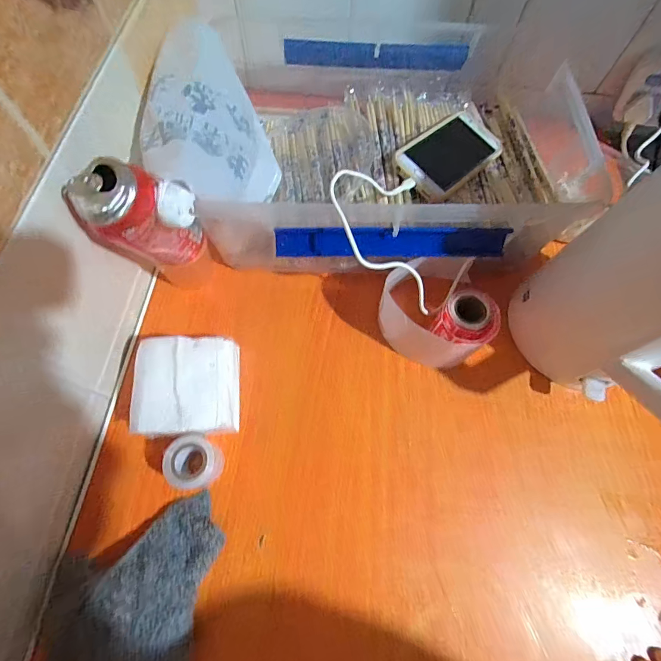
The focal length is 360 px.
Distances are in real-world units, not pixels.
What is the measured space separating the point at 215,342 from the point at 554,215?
1.271 feet

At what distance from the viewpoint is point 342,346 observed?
0.418 meters

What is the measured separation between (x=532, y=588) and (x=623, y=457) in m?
0.167

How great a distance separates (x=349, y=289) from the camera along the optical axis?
449 millimetres

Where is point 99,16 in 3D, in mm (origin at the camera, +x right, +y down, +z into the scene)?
(-199, -270, 312)

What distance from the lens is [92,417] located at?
357 millimetres

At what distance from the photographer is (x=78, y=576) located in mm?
309

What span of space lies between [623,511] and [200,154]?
0.541 m

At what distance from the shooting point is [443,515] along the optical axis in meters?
0.358

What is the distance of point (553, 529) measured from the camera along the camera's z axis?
357 millimetres

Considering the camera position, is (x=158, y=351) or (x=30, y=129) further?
(x=158, y=351)

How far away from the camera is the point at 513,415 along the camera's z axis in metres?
0.397

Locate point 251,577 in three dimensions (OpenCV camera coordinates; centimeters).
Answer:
(-7.2, 22.4, 33.0)

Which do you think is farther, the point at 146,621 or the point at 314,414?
the point at 314,414

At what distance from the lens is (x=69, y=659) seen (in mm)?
288

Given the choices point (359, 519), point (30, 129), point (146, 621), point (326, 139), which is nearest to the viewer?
point (30, 129)

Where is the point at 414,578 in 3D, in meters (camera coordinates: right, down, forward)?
(0.078, 0.230, 0.336)

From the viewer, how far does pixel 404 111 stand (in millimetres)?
460

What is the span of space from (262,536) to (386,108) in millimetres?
509

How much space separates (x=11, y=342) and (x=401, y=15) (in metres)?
0.577

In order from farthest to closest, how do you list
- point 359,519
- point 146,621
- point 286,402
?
1. point 286,402
2. point 359,519
3. point 146,621

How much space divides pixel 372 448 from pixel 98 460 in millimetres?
277

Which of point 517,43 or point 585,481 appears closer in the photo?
point 585,481
